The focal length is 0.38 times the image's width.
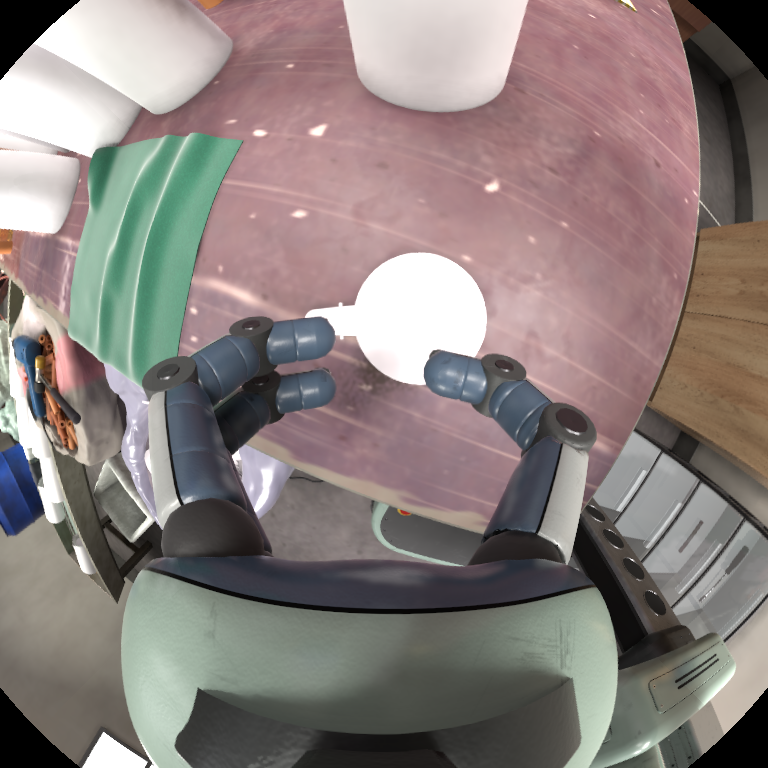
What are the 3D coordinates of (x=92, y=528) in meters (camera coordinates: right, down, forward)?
(-1.450, 0.719, 0.818)

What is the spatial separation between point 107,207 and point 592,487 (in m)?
0.638

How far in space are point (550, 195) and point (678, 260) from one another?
0.157m

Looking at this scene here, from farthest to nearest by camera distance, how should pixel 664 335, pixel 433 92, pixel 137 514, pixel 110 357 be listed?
pixel 137 514 → pixel 110 357 → pixel 664 335 → pixel 433 92

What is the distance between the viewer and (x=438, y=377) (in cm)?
10.5

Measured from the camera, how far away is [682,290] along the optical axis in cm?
17.1

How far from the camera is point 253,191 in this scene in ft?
0.632

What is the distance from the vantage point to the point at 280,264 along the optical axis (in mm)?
208

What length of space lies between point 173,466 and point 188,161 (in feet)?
0.971

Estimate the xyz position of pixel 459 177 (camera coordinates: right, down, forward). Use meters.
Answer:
(0.056, -0.154, 0.178)

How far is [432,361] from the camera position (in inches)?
4.26

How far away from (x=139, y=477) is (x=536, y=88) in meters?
1.002

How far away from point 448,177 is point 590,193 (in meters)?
0.123

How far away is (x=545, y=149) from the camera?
0.160m

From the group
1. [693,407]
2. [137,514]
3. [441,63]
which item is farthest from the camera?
[137,514]

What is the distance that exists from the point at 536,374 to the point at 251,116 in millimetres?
341

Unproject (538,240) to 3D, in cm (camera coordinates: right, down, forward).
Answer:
(11.7, -10.9, 18.4)

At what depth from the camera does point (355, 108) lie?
166mm

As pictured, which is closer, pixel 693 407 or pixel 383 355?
pixel 383 355

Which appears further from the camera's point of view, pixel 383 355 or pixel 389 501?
pixel 389 501

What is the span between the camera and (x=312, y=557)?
47.73 inches

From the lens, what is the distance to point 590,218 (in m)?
0.172

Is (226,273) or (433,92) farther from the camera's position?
(226,273)
